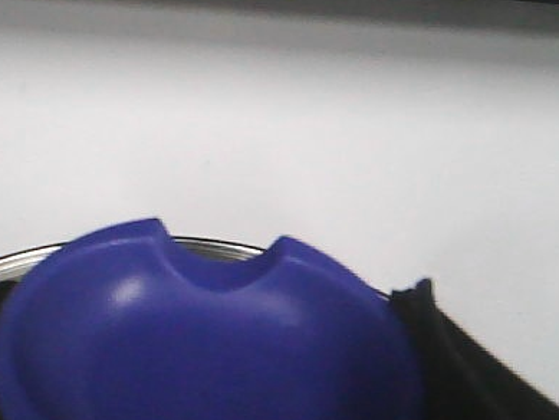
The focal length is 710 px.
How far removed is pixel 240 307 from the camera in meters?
0.12

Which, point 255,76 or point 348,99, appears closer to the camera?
point 255,76

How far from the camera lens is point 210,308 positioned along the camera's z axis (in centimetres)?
11.5

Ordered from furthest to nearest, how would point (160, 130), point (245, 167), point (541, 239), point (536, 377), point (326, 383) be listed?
point (536, 377) → point (541, 239) → point (245, 167) → point (160, 130) → point (326, 383)

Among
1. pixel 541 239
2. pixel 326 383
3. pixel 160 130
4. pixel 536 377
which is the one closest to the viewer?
pixel 326 383

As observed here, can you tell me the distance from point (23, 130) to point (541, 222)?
0.33 meters

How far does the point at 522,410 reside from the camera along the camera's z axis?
0.08m

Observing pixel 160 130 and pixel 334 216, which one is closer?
pixel 160 130

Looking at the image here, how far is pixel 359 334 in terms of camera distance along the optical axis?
0.366 ft

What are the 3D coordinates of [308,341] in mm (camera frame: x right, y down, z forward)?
(4, 20, 113)

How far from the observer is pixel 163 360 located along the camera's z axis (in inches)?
4.23

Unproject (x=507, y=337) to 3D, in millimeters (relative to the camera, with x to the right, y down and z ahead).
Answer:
(156, 86, 524)

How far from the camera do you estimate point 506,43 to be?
423mm

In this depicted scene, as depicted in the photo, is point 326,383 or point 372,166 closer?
point 326,383

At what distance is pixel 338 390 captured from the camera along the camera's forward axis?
0.11 m

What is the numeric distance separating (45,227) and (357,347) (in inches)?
12.09

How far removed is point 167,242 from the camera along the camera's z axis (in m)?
0.12

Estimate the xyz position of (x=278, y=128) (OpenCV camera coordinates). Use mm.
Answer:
(-1, -46, 401)

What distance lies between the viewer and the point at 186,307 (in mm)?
114

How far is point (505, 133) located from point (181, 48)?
0.21 metres

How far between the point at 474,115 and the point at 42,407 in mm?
387

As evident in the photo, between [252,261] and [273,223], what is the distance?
305mm

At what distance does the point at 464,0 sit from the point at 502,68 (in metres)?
0.05
